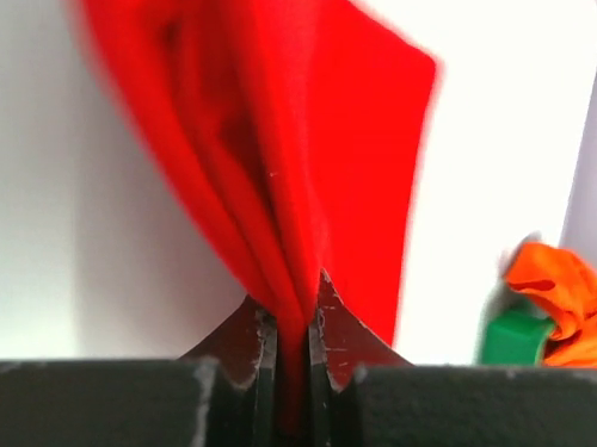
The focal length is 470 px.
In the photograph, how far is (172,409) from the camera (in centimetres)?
3.3

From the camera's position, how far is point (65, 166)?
0.171 metres

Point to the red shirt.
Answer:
(274, 136)

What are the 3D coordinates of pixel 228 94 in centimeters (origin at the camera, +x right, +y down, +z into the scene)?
(-2.1, -4.0, 14.3)

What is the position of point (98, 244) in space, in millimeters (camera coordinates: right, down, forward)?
(-80, 9, 185)

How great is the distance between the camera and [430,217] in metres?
0.381

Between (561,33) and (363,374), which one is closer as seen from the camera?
(363,374)

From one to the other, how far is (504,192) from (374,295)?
0.284 metres

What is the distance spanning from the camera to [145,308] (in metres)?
0.206

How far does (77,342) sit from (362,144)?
16.8cm

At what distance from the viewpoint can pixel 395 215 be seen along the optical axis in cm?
28.7

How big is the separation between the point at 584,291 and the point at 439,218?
0.281 meters

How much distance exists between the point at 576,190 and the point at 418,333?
47.2cm

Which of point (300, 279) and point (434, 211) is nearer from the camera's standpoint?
point (300, 279)

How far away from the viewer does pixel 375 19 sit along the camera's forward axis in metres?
0.275

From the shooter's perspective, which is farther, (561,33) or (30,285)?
(561,33)

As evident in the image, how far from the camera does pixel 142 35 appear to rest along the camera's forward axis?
156 millimetres

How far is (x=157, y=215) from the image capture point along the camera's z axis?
0.662ft
